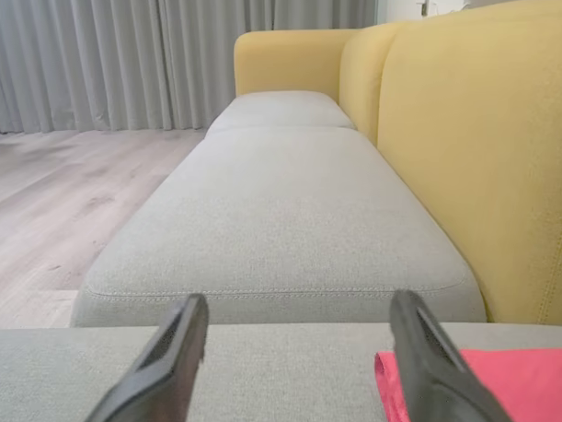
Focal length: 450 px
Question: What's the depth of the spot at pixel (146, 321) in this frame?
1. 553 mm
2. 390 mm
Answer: 1.

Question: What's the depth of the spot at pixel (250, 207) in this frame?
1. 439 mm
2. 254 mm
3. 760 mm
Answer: 3.

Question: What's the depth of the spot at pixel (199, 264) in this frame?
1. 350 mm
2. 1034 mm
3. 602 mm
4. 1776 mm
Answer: 3.

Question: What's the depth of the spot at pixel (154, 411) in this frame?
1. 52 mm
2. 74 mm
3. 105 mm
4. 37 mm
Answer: 2.

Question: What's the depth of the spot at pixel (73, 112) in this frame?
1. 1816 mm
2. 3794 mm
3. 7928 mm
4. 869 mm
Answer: 2.

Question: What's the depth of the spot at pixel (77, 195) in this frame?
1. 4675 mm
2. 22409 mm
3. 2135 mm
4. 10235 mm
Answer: 3.

